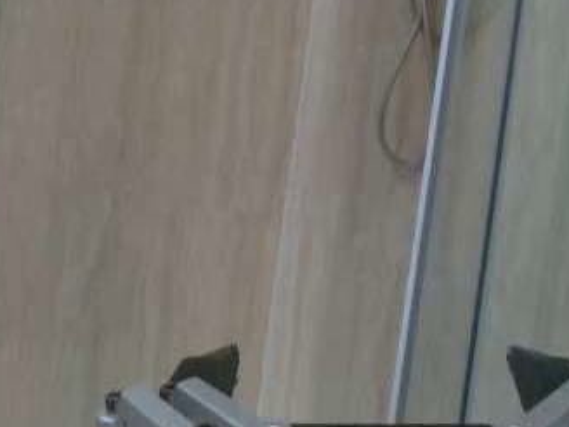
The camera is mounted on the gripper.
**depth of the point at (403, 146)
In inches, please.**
45.8 in

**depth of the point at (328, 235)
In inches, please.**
51.7 in

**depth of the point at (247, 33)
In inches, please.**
53.5 in

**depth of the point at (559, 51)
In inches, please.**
35.8 in

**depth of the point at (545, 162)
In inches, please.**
35.9 in

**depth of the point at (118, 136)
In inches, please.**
47.8 in

